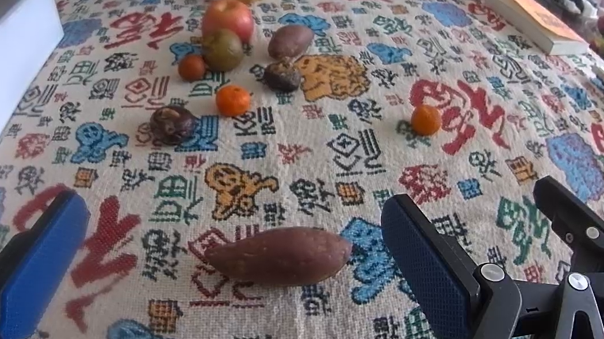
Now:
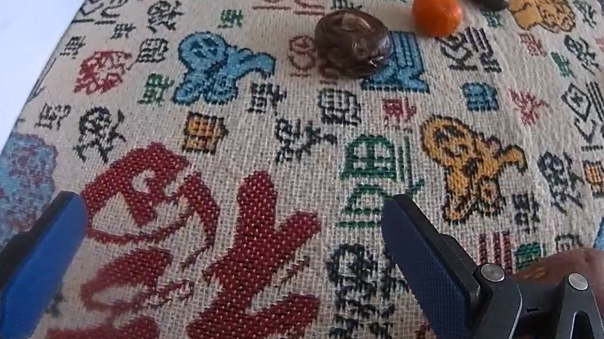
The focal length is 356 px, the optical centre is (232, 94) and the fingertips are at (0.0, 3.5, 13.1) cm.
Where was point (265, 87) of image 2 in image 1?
[120, 152]
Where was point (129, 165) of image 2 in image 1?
[45, 195]
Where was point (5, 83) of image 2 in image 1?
out of view
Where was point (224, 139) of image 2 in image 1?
[95, 180]
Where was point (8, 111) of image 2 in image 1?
out of view
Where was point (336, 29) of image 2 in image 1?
[158, 118]
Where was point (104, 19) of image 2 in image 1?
[33, 113]
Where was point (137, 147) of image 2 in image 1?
[50, 186]
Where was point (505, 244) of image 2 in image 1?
[255, 231]
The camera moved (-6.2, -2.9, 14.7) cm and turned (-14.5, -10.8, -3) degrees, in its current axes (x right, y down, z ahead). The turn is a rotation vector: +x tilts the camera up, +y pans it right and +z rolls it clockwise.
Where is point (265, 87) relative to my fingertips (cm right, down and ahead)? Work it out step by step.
Same point in image 1: (120, 152)
Lens distortion: too large to triangulate
Depth ≈ 19.4 cm
Right of the camera = (x - centre x) * depth / focal length = (265 - 232) * 19.4 / 356 = 1.8 cm
Down from the camera = (y - centre y) * depth / focal length = (87 - 94) * 19.4 / 356 = -0.4 cm
Offset = (right, down, depth) - fingertips = (1.8, -0.4, 19.4) - (0.0, 3.5, 13.1) = (1.8, -3.9, 6.3) cm
Between the fingers? no
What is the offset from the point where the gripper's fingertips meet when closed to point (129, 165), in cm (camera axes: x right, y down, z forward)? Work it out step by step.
Same point in image 1: (45, 195)
Lens distortion: too large to triangulate
Depth ≈ 17.5 cm
Right of the camera ≈ -5.3 cm
Down from the camera ≈ 3.7 cm
Offset = (right, down, depth) - fingertips = (-5.3, 3.7, 17.5) - (0.0, 3.5, 13.1) = (-5.3, 0.2, 4.4) cm
Between the fingers? no
